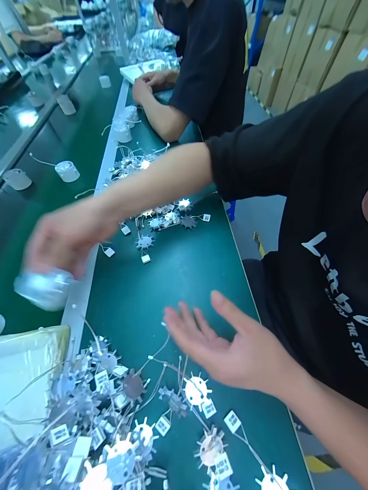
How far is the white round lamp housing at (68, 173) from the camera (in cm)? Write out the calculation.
Endpoints: (60, 161), (73, 182)
Actual span ≈ 7.0 cm
Span in the image = √((73 − 60)² + (182 − 161)²) = 25 px
Focal length ≈ 170 px
Distance = focal length × actual span ÷ span in the image = 170 × 7.0 ÷ 25 = 47.6 cm
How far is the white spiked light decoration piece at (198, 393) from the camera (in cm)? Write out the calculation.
Endpoints: (200, 376), (200, 412)
Actual span ≈ 4.8 cm
Span in the image = 412 − 376 = 36 px
Distance = focal length × actual span ÷ span in the image = 170 × 4.8 ÷ 36 = 22.7 cm
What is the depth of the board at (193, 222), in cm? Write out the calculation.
Endpoints: (180, 222), (210, 220)
Actual span ≈ 6.9 cm
Span in the image = √((210 − 180)² + (222 − 220)²) = 30 px
Distance = focal length × actual span ÷ span in the image = 170 × 6.9 ÷ 30 = 39.1 cm
